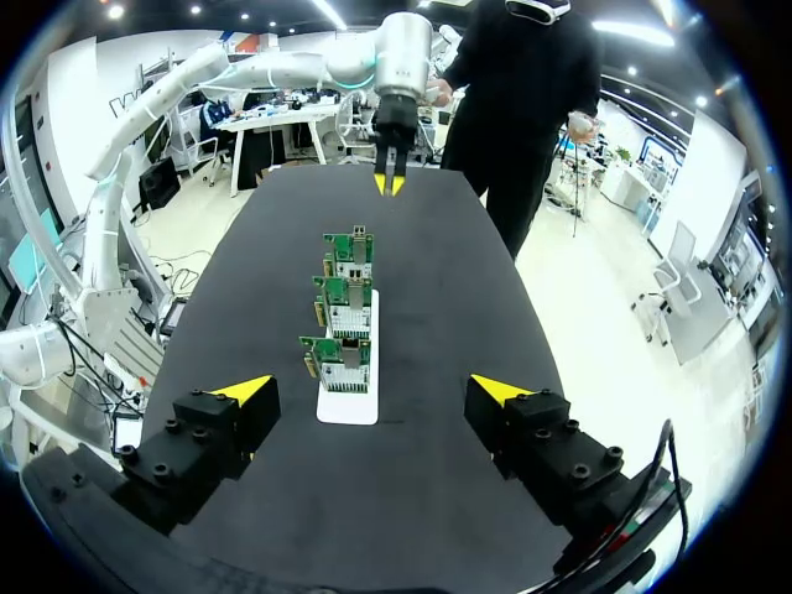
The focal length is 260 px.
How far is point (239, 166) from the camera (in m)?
2.188
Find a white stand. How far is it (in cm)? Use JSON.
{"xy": [339, 407], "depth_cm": 31.6}
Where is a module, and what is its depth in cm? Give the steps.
Pixel: (339, 361)
Opposite edges: (306, 362), (369, 366)
Size in pixels = sqrt((369 - 306)^2 + (366 - 362)^2) = 63 px
Actual size: about 6.3 cm
Depth = focal length * actual size / size in pixels = 260 * 6.3 / 63 = 26.0 cm
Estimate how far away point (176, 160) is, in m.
2.619
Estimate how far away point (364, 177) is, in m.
0.752
